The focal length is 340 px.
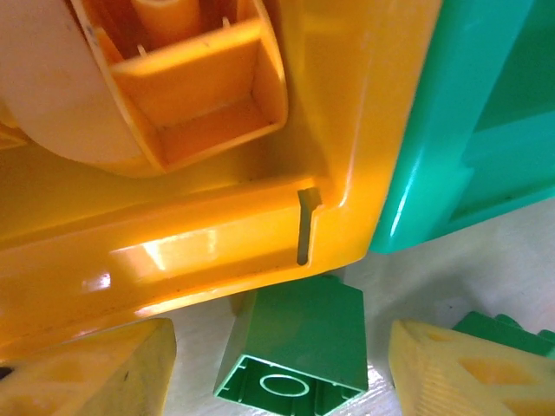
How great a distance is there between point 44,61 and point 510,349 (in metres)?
0.110

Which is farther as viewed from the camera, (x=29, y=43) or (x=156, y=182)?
(x=156, y=182)

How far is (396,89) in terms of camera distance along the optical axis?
0.045 m

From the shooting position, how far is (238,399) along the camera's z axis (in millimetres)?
94

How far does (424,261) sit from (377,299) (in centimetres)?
2.1

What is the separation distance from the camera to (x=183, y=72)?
0.211ft

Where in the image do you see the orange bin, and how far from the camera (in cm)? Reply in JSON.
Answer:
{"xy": [173, 260], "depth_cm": 6.4}

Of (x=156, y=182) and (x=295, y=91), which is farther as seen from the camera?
(x=156, y=182)

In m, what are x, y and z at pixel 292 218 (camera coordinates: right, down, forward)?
(0.003, 0.002, 0.064)

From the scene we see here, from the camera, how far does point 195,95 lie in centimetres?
7.3

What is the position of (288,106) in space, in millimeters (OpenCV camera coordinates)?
(2, -21, 70)

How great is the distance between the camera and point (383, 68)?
0.042 meters

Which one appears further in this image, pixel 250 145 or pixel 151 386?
pixel 250 145

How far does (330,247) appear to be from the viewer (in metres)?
0.069

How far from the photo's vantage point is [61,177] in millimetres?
93

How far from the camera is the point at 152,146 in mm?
69

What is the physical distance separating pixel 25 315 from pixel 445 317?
118 millimetres

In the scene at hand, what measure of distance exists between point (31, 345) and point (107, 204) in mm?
41
